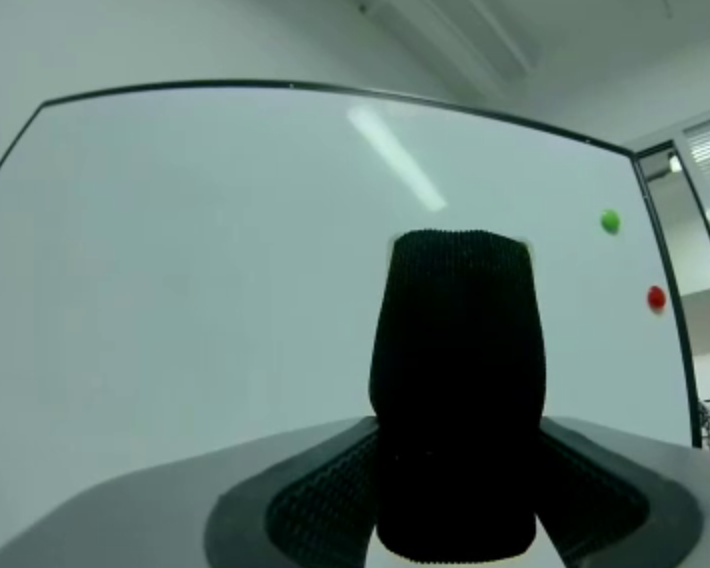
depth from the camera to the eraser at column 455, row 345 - 8.4 cm
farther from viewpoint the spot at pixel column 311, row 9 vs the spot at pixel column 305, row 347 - the spot at pixel column 311, row 9
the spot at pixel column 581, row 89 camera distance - 128.5 cm
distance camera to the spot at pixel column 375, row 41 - 172.6 cm
